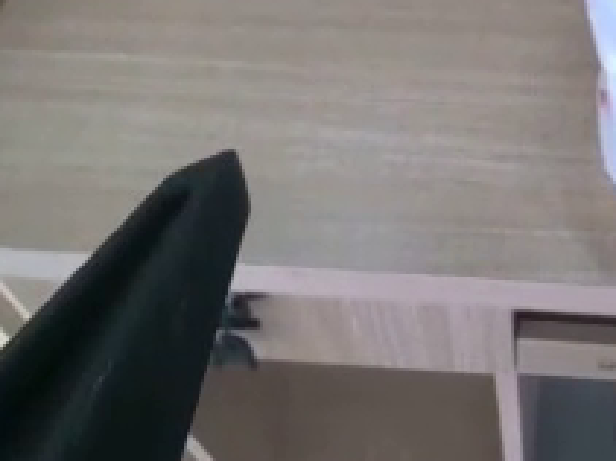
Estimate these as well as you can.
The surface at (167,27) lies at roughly 0.597 meters from the camera.
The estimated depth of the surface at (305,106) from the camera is 0.547 meters.
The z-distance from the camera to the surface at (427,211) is 0.495 meters.
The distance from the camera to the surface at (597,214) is 0.477 meters.
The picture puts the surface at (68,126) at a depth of 0.566 meters.
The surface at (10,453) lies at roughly 0.092 meters from the camera.
